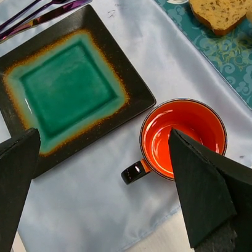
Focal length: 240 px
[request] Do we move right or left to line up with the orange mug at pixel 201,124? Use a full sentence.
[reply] In this image, the orange mug at pixel 201,124 sits on the gripper's right.
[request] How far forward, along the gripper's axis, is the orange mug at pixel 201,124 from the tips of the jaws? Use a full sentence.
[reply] The along-axis distance from the fingertips to the orange mug at pixel 201,124 works out to 8.8 cm.
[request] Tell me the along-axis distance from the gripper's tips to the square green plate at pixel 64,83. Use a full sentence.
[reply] Only counting the approach direction, the square green plate at pixel 64,83 is forward of the fingertip plane by 19.1 cm.
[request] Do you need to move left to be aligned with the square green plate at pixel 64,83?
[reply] yes
